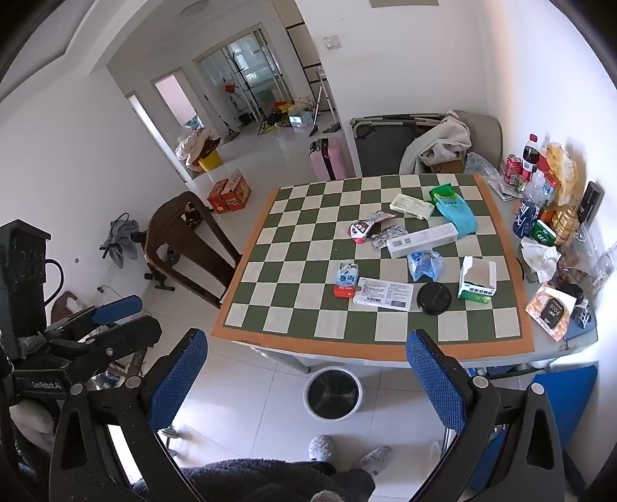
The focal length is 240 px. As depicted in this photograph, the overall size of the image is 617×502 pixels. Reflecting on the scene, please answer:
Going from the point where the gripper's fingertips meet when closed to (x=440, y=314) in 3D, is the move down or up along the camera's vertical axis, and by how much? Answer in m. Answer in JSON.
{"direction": "down", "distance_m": 0.089}

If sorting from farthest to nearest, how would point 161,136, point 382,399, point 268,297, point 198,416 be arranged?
1. point 161,136
2. point 198,416
3. point 382,399
4. point 268,297

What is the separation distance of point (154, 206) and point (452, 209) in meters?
2.644

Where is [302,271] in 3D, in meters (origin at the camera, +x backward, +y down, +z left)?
(-0.706, 0.029, 0.016)

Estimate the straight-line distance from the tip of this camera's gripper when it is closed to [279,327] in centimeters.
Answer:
50.8

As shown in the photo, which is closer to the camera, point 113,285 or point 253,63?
point 113,285

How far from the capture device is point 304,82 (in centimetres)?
310.1

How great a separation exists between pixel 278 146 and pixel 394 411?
3327 millimetres

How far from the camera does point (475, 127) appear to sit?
90.5 cm

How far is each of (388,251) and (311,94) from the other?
3.798m

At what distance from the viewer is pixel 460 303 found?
484 mm

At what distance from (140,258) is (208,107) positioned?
337.1 centimetres

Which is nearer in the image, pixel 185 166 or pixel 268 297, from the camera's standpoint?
pixel 268 297

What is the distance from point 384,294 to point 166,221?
37.22 inches

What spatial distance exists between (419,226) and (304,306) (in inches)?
16.25

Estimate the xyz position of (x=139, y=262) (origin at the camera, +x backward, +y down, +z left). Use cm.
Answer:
(-200.9, 1.1, 172.1)

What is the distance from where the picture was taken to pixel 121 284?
180.5 cm

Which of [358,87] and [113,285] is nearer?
[358,87]

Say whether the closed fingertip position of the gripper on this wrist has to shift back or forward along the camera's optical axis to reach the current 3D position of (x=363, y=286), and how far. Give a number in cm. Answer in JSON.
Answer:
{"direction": "forward", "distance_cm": 46.6}

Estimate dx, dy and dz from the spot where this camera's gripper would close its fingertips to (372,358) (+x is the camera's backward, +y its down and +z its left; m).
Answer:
(-0.360, 0.179, -0.145)

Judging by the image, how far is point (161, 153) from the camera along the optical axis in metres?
2.156

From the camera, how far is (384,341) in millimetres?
504

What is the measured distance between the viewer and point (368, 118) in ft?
4.067

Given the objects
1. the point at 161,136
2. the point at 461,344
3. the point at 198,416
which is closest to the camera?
the point at 461,344

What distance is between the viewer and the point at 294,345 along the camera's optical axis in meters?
0.569

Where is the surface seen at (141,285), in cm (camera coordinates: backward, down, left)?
(-203.7, 24.8, 172.3)

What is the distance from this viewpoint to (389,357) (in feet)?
1.565
